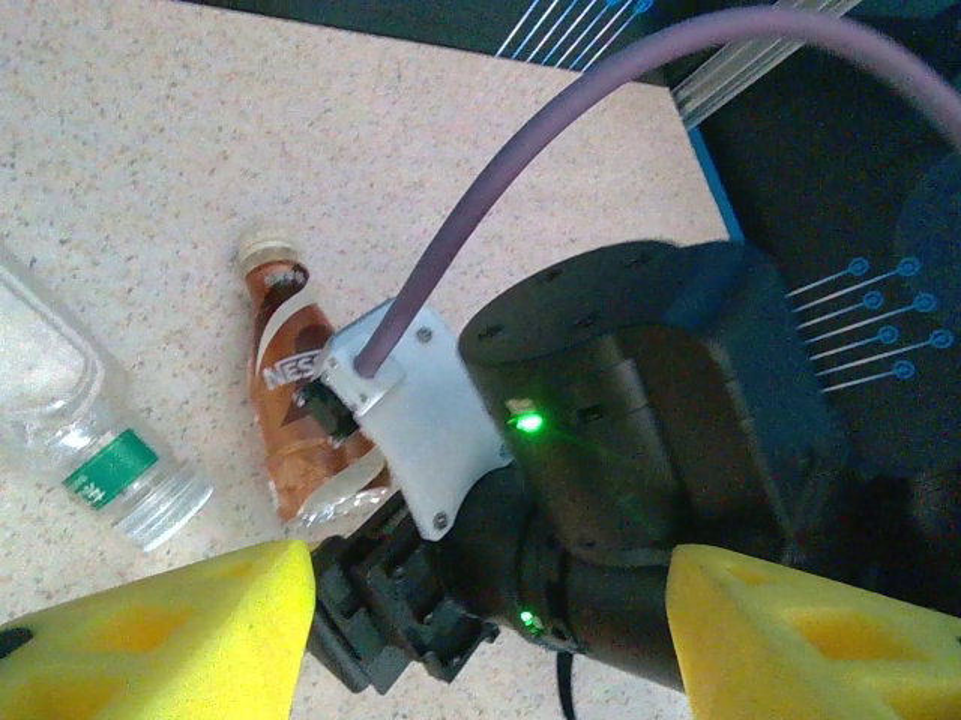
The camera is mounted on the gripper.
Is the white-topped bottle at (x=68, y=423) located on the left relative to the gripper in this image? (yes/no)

Yes

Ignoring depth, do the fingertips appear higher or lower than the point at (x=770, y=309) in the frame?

In the frame, the fingertips appear lower than the point at (x=770, y=309).

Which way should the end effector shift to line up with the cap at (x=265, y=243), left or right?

The side of the gripper that the cap at (x=265, y=243) is on is the left.

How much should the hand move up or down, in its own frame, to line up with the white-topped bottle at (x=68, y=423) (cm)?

For the arm to point straight at the white-topped bottle at (x=68, y=423), its up/down shift in the gripper's frame is 5.7 cm down.

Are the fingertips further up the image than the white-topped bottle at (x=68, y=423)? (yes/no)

No.

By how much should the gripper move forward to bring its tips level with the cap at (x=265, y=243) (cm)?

For the fingertips to be even with the cap at (x=265, y=243), the arm must advance 26.7 cm.

